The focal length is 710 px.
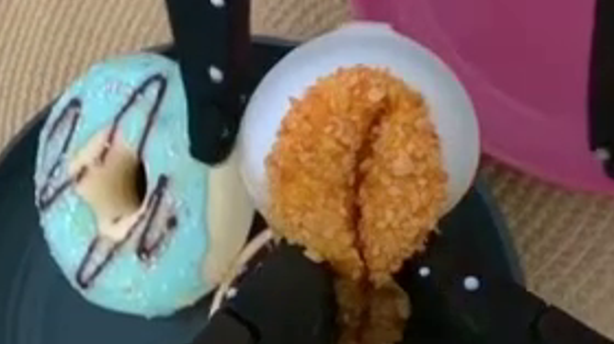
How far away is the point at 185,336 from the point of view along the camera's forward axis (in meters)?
0.24

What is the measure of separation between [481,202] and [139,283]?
104mm

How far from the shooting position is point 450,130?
0.09 meters

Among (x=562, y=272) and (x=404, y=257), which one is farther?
(x=562, y=272)

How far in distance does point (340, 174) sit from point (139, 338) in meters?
0.18

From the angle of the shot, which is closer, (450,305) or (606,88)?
(450,305)

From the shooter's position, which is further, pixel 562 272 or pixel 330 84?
pixel 562 272

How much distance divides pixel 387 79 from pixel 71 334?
197mm

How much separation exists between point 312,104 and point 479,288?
3.0cm

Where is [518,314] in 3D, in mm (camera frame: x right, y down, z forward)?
(21, 14, 74)

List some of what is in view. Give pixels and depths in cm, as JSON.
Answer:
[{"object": "teal donut", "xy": [128, 187], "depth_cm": 22.5}]

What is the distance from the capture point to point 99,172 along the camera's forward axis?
0.23m

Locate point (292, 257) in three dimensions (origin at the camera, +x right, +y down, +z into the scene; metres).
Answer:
(-0.002, 0.011, 0.091)

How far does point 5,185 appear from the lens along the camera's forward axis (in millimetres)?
248

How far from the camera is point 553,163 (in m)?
0.21

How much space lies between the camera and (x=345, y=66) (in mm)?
93

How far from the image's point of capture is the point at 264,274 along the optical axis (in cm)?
8.5

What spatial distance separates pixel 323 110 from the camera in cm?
9.0
